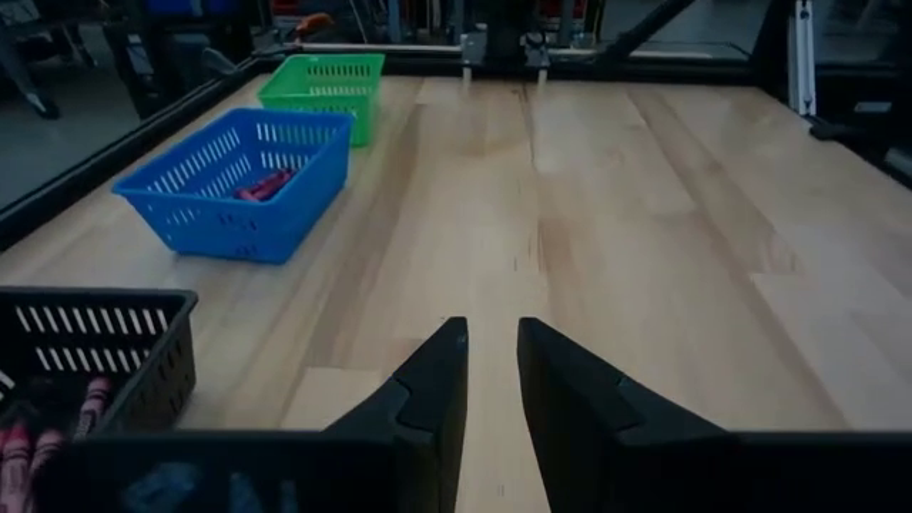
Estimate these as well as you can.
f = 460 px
[request] What is the projected distance from the fingertips to the blue basket at (254,141) along the approach direction?
A: 63 centimetres
B: 32 centimetres
[reply] B
[request] lateral/vertical alignment correction for the blue basket at (254,141)
A: left: 19 centimetres / up: 2 centimetres
B: right: 19 centimetres / up: 2 centimetres
[reply] A
[request] How far must the arm move sideways so the gripper is aligned with the magenta crayon at (100,385)?
A: right: 19 centimetres
B: left: 19 centimetres
[reply] B
[request] In the wrist camera, up or down from the end effector centerline, how far is the magenta crayon at (100,385)?
A: up: 8 centimetres
B: down: 8 centimetres
[reply] B
[request] Along the approach direction, how far is the magenta crayon at (100,385) past the fingertips?
A: 31 centimetres
B: 5 centimetres
C: 10 centimetres
D: 17 centimetres
[reply] C
